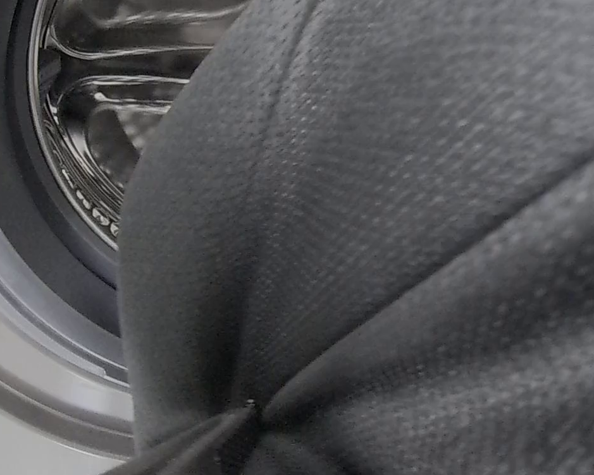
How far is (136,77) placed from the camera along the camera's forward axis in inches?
13.59

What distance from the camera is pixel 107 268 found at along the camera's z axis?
0.190 metres

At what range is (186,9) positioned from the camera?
0.317 m

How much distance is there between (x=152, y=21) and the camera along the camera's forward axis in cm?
31.9

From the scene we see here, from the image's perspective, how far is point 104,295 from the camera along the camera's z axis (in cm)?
17.2

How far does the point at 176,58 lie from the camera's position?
0.339 m

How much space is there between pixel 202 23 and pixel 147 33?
0.200 feet

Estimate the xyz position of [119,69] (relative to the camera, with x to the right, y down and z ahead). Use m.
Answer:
(-0.204, -0.181, 0.339)

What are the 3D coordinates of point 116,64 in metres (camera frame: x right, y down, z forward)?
(-0.207, -0.185, 0.334)

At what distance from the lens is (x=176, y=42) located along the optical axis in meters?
0.331

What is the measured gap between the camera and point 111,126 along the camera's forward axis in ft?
1.232

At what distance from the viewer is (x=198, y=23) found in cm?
32.3

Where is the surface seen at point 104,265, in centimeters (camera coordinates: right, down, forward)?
(-11.3, 1.5, 18.8)

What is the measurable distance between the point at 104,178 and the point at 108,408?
30.2cm
